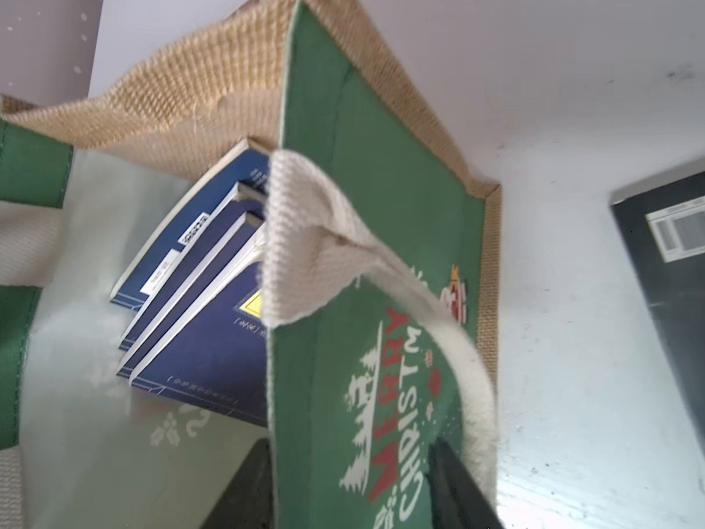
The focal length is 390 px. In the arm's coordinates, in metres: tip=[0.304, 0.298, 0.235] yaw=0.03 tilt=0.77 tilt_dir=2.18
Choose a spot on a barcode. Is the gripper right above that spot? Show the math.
Barcode: at (697, 227)
Where the gripper would land: (491, 358)
Offset right in the picture ≈ 0.120 m
Offset up in the picture ≈ 0.079 m
Picture right, in the arm's axes = (cos(yaw), sin(yaw)) = (cos(0.03), sin(0.03)) = (1.000, 0.030)
Picture up, in the arm's axes = (-sin(yaw), cos(yaw)) = (-0.030, 1.000)
Move = offset right * picture right + offset up * picture up = 0.120 * (1.000, 0.030) + 0.079 * (-0.030, 1.000) = (0.118, 0.083) m
Goal = tip + move = (0.304, 0.298) + (0.118, 0.083) = (0.422, 0.381) m
Distance to move = sqrt(0.118^2 + 0.083^2) = 0.144 m
Lined up (within 0.02 m)? 0.144 >= 0.02, so no
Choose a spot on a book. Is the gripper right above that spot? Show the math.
Book: at (243, 166)
Where the gripper would land: (491, 358)
Offset right in the picture ≈ -0.088 m
Offset up in the picture ≈ 0.098 m
Picture right, in the arm's axes = (cos(yaw), sin(yaw)) = (cos(0.03), sin(0.03)) = (1.000, 0.030)
Picture up, in the arm's axes = (-sin(yaw), cos(yaw)) = (-0.030, 1.000)
Move = offset right * picture right + offset up * picture up = -0.088 * (1.000, 0.030) + 0.098 * (-0.030, 1.000) = (-0.091, 0.095) m
Goal = tip + move = (0.304, 0.298) + (-0.091, 0.095) = (0.213, 0.393) m
Distance to move = sqrt((-0.091)^2 + 0.095^2) = 0.132 m
Lined up (within 0.02 m)? 0.132 >= 0.02, so no
